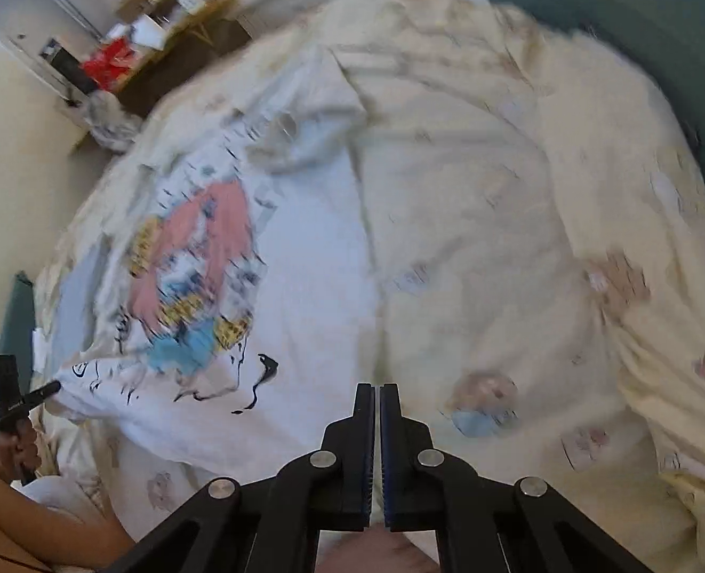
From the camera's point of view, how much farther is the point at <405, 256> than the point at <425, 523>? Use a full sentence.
Depth-wise, the point at <405, 256> exceeds the point at <425, 523> by 19 cm.
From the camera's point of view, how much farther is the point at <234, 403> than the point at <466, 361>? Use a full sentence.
Depth-wise, the point at <234, 403> exceeds the point at <466, 361> by 10 cm.
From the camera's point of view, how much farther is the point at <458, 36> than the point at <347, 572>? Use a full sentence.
Depth-wise, the point at <458, 36> exceeds the point at <347, 572> by 9 cm.
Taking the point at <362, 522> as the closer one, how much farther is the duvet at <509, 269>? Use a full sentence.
From the viewpoint, the duvet at <509, 269> is farther than the point at <362, 522> by approximately 14 cm.
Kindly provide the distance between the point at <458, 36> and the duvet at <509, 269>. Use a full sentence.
Between the point at <458, 36> and the duvet at <509, 269>, the distance is 31 cm.
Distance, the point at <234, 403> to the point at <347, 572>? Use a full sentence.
The segment joining the point at <234, 403> and the point at <347, 572> has a length of 20 cm.
